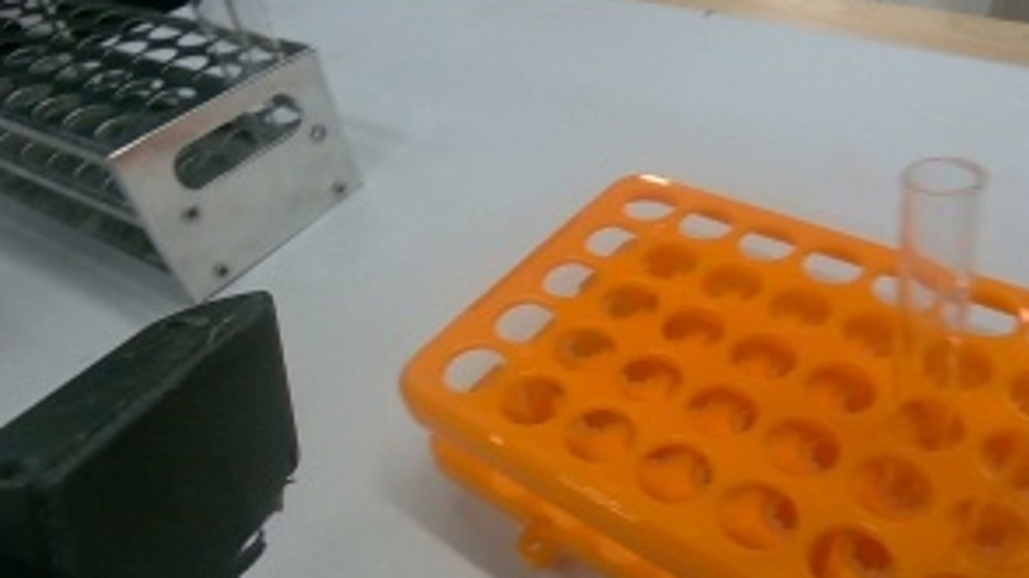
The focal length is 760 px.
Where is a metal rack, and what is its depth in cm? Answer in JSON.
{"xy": [134, 113], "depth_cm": 30.3}
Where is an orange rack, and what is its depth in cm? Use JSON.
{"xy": [712, 411], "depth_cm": 19.9}
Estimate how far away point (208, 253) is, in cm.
32.4
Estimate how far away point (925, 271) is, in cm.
15.4
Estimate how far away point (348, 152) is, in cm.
37.0
